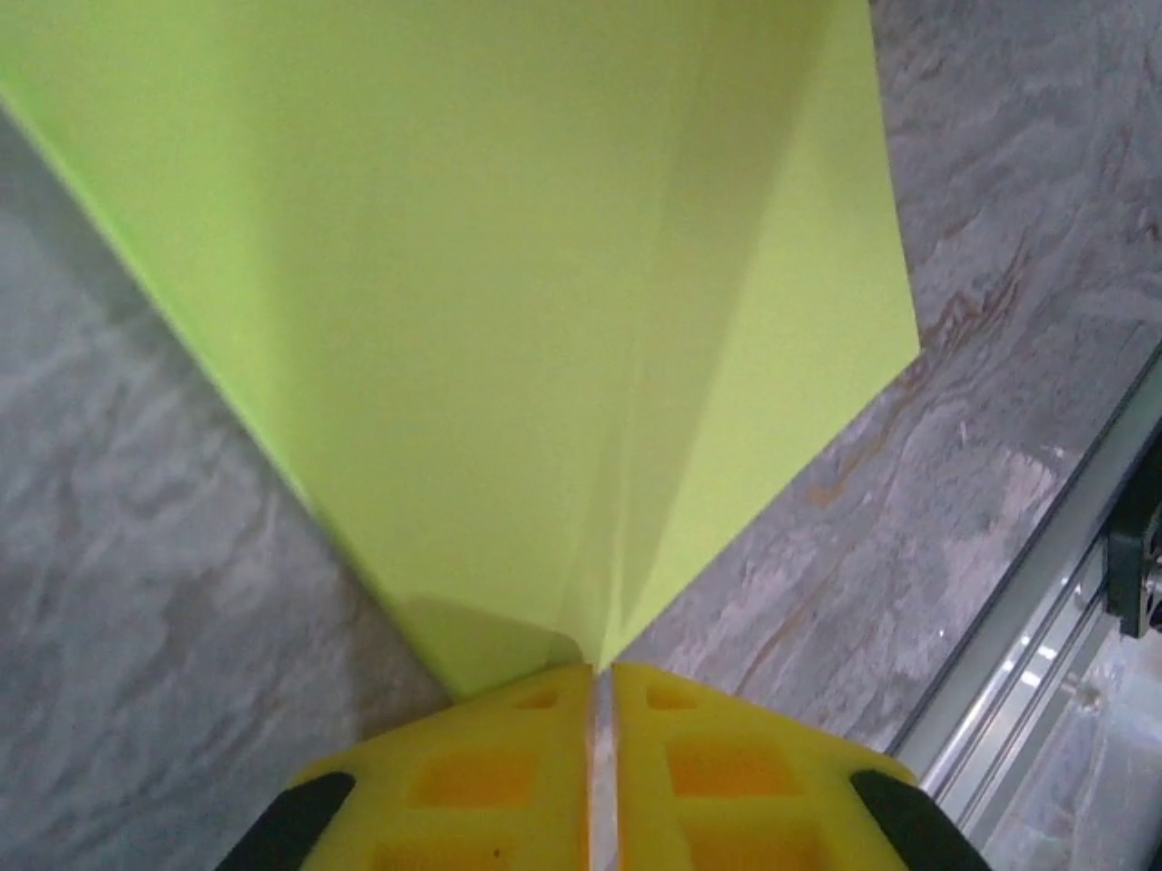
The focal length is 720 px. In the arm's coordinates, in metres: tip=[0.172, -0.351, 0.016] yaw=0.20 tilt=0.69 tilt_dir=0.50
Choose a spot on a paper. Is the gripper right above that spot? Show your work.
Paper: pixel (538, 276)
Where the gripper would land: (589, 695)
Offset right in the picture: about -0.007 m
Offset up in the picture: about 0.055 m
Picture right, in the arm's axes = (cos(yaw), sin(yaw)) = (cos(0.20), sin(0.20)) = (0.980, 0.199)
Picture up, in the arm's axes = (-sin(yaw), cos(yaw)) = (-0.199, 0.980)
Move = offset right * picture right + offset up * picture up = -0.007 * (0.980, 0.199) + 0.055 * (-0.199, 0.980) = (-0.018, 0.053) m
Goal = tip + move = (0.172, -0.351) + (-0.018, 0.053) = (0.154, -0.298) m
Distance to move = sqrt((-0.018)^2 + 0.053^2) = 0.056 m
Lined up (within 0.02 m)? 0.056 >= 0.02, so no
